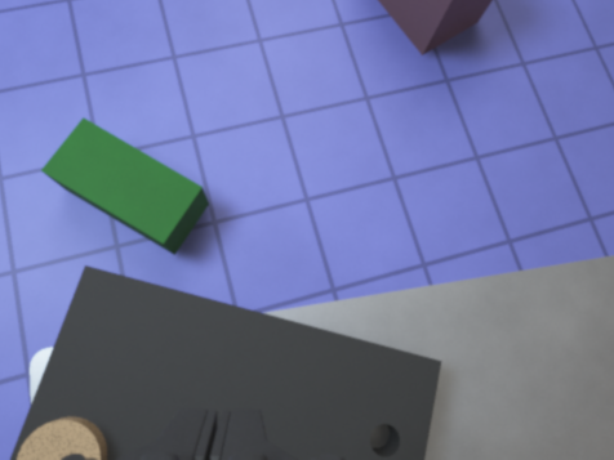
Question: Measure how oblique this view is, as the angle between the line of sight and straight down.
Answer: approx. 15 deg

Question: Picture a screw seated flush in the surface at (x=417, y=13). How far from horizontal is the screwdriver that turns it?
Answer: approx. 0 deg

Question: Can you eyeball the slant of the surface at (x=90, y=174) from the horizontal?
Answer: approx. 0 deg

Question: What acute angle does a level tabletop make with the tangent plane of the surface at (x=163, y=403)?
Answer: approx. 0 deg

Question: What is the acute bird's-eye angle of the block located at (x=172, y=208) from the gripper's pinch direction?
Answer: approx. 30 deg

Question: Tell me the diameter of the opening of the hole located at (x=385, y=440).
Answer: approx. 0.014 m

